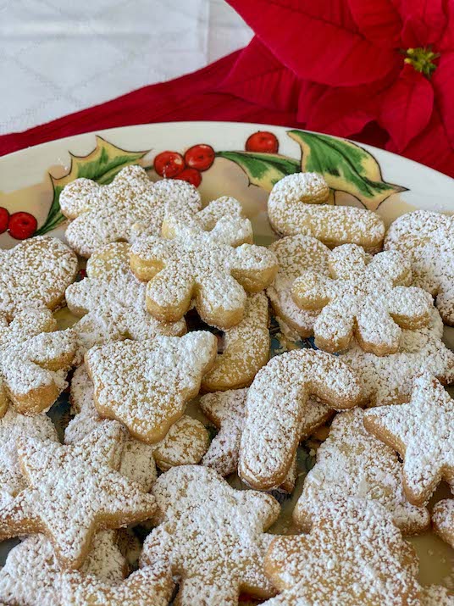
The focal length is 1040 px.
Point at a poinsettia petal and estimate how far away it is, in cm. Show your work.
Position in the image: (406, 107)
Edges: (397, 150), (417, 71)
Apparent size = sqrt((417 - 397)^2 + (150 - 71)^2) = 81 px
True size ≈ 4.5 cm
Distance = focal length * true size / apparent size = 1040 * 4.5 / 81 = 57.8 cm
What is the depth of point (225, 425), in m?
0.458
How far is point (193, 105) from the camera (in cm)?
61.4
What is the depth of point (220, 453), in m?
0.451
